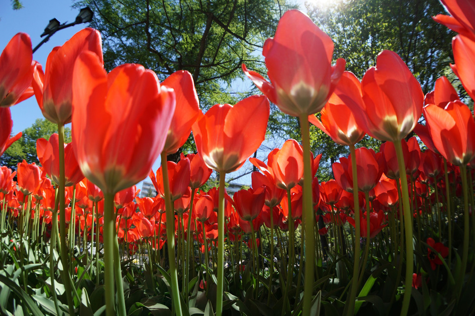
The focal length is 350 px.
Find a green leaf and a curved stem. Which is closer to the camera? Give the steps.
Green leaf: pixel (364, 292), depth ~ 48.0 cm
Curved stem: pixel (171, 238), depth ~ 31.6 cm
Depths: 31.6 < 48.0
Closer: curved stem
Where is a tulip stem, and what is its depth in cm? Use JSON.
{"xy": [220, 246], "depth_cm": 32.2}
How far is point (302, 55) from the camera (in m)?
0.294
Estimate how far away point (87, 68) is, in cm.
24.9
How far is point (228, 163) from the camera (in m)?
0.372
